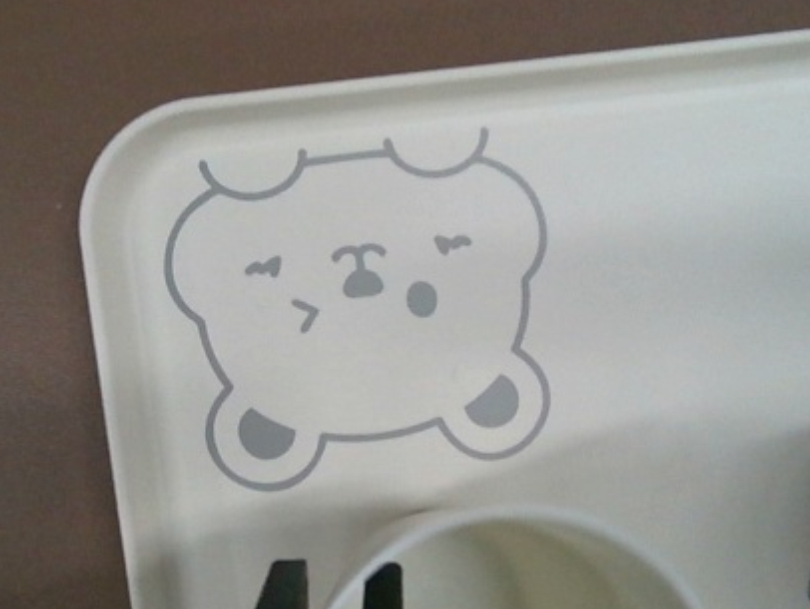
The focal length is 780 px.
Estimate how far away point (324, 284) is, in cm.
21.0
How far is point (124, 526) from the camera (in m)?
0.199
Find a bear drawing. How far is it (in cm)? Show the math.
Position in the image: (362, 308)
Edges: (198, 329), (534, 281)
Size in the image = sqrt((534 - 198)**2 + (329 - 281)**2) = 339 px
True size ~ 9.2 cm
Depth = focal length * true size / size in the image = 780 * 9.2 / 339 = 21.2 cm
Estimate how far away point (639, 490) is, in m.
0.215
